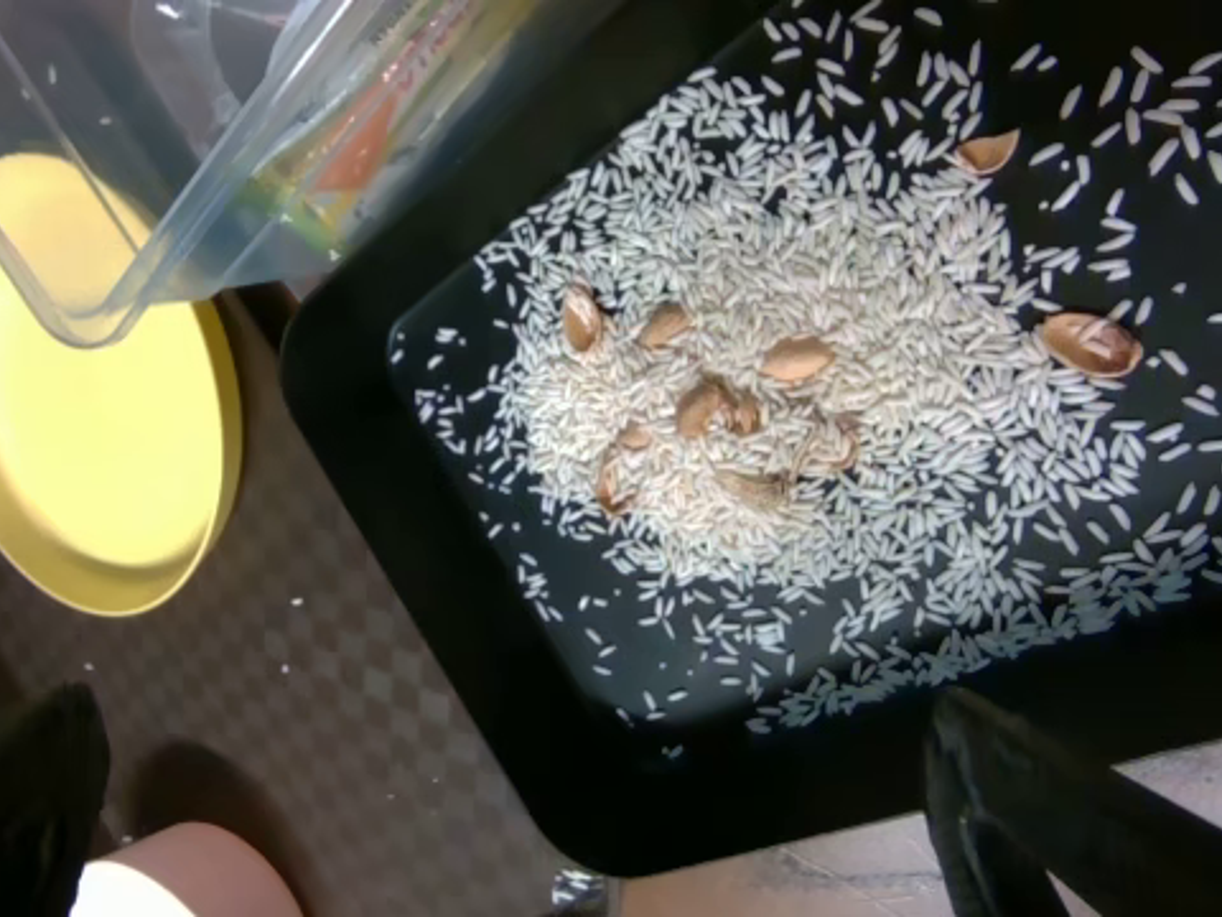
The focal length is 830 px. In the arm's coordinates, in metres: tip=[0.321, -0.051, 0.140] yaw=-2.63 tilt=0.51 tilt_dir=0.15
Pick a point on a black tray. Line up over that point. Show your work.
Black tray: at (1202, 673)
Spot straight below the gripper: (756, 464)
Offset right in the image ≈ 0.098 m
Offset up in the image ≈ -0.031 m
Image right, in the arm's axes = (cos(yaw), sin(yaw)) = (cos(-2.63), sin(-2.63)) = (-0.872, -0.490)
Image up, in the arm's axes = (-sin(yaw), cos(yaw)) = (0.490, -0.872)
Move = offset right × image right + offset up × image up = 0.098 × (-0.872, -0.490) + (-0.031) × (0.490, -0.872) = (-0.101, -0.021) m
Goal = tip + move = (0.321, -0.051) + (-0.101, -0.021) = (0.220, -0.072) m
Distance to move = √((-0.101)² + (-0.021)²) = 0.103 m
Lined up before the move (within 0.02 m)? 0.103 ≥ 0.02, so no
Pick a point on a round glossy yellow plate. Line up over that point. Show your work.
Round glossy yellow plate: at (92, 434)
Spot straight below the gripper: (756, 464)
Offset right in the image ≈ -0.276 m
Offset up in the image ≈ -0.025 m, after correcting for the viewing angle (in raw pixels, the point is above the landing spot)
Image right, in the arm's axes = (cos(yaw), sin(yaw)) = (cos(-2.63), sin(-2.63)) = (-0.872, -0.490)
Image up, in the arm's axes = (-sin(yaw), cos(yaw)) = (0.490, -0.872)
Move = offset right × image right + offset up × image up = -0.276 × (-0.872, -0.490) + (-0.025) × (0.490, -0.872) = (0.228, 0.157) m
Goal = tip + move = (0.321, -0.051) + (0.228, 0.157) = (0.549, 0.106) m
Distance to move = √(0.228² + 0.157²) = 0.277 m
Lined up before the move (within 0.02 m)? 0.277 ≥ 0.02, so no
